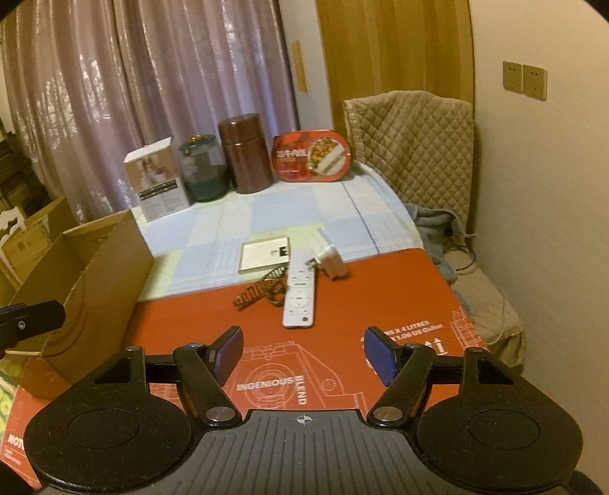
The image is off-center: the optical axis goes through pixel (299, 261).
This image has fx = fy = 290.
<question>Tell me the coordinates of the remote in the camera's frame of reference, where the axes are x right, y down, z forward, in cm.</question>
<answer>[-0.6, 5.6, 38.1]</answer>
